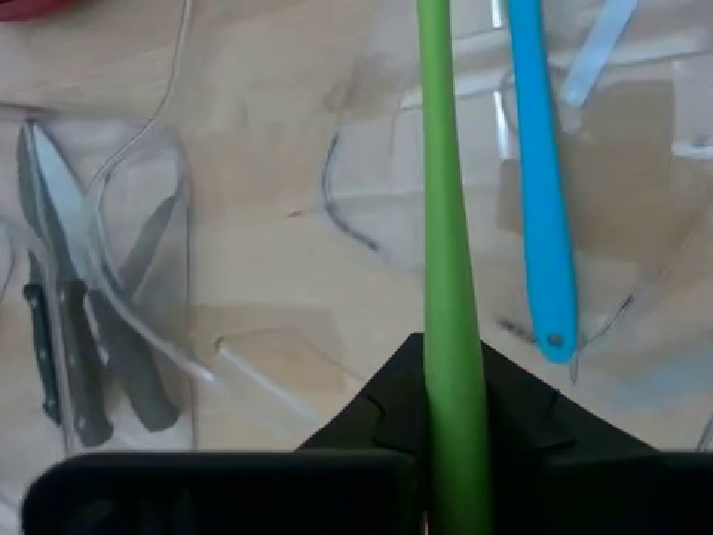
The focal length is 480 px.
| the handle near (x=125, y=348) max extent (centimeters) | 10.2 |
| closest between the green utensil near (x=458, y=437) and the handle near (x=125, y=348) | green utensil |
